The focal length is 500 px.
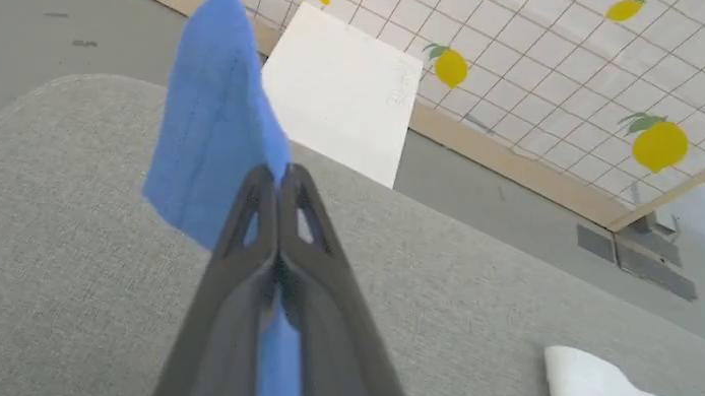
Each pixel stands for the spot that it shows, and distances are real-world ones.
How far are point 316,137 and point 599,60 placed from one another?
428 millimetres

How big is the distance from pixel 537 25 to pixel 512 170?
29.3 centimetres

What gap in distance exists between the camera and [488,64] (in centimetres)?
80.8

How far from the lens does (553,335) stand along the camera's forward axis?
362 mm

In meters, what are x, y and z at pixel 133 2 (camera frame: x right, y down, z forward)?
(-0.400, -0.361, 0.840)

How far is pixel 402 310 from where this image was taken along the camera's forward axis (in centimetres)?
31.6

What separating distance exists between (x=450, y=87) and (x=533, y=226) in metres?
0.291

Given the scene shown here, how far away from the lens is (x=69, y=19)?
76.8cm

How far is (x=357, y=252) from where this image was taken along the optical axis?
0.325 meters

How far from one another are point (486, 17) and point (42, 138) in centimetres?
64.5

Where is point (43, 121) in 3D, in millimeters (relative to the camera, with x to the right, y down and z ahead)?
(-197, -48, 289)

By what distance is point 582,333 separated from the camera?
378 mm

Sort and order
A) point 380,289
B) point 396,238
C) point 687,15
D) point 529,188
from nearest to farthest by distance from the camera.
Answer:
point 380,289, point 396,238, point 687,15, point 529,188

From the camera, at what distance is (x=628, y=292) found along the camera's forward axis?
3.131ft

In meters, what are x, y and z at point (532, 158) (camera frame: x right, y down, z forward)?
(0.308, -0.072, 0.938)

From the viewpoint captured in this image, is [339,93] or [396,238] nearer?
[396,238]

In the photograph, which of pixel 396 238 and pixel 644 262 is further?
pixel 644 262

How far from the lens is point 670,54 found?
0.736 m

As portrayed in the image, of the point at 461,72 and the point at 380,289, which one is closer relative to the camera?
the point at 380,289

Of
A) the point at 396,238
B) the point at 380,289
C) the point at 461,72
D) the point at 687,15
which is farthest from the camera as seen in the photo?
the point at 461,72

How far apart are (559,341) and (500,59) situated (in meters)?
0.541

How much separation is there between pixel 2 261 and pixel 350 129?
1.657ft

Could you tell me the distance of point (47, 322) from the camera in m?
0.230
